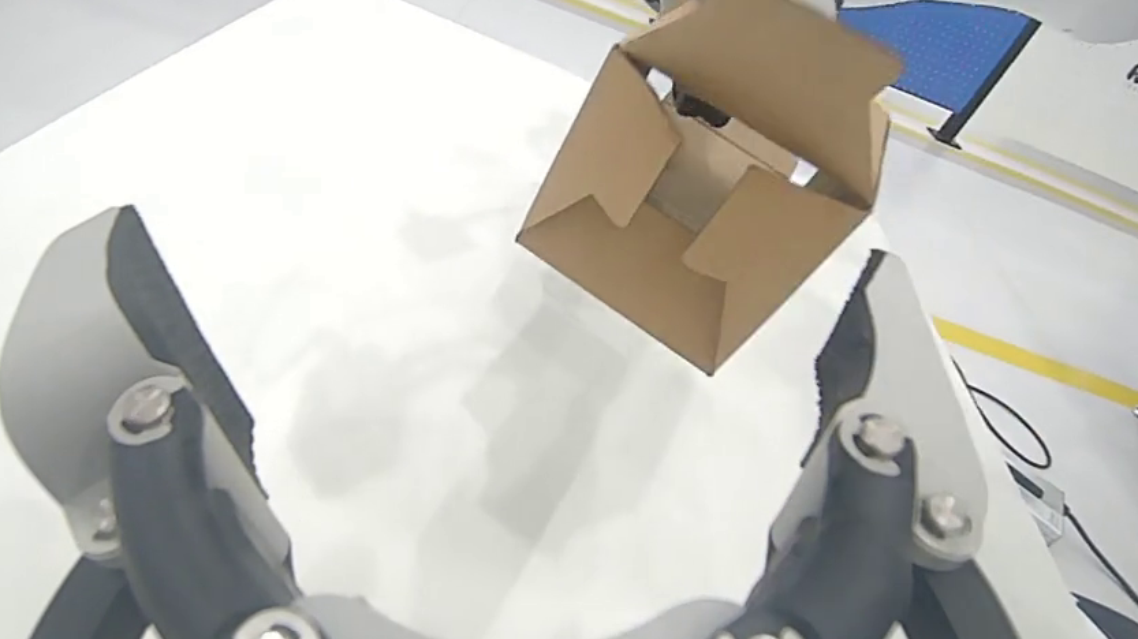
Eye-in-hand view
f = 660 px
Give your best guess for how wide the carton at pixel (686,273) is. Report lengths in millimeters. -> 80 millimeters
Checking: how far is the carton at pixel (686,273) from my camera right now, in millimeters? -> 211 millimeters
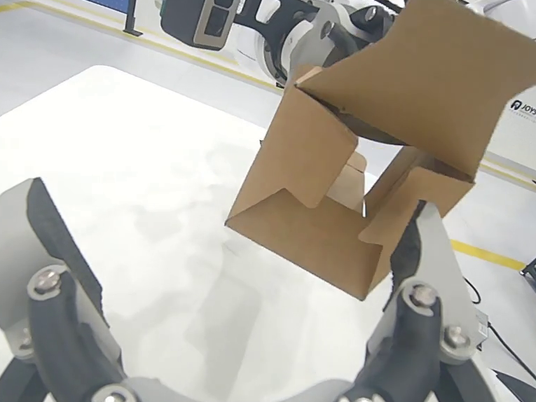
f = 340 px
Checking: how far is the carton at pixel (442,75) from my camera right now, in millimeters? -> 92 millimeters
